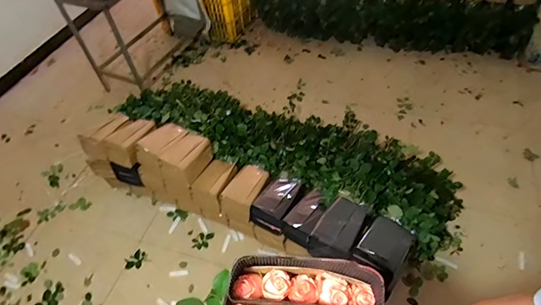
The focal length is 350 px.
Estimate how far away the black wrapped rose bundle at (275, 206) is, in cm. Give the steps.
Edge pixels: (293, 179), (271, 233)
True size ≈ 25.6 cm
Apparent size = sqrt((293 - 271)^2 + (233 - 179)^2) = 58 px
Depth = focal length * true size / apparent size = 350 * 25.6 / 58 = 154.5 cm
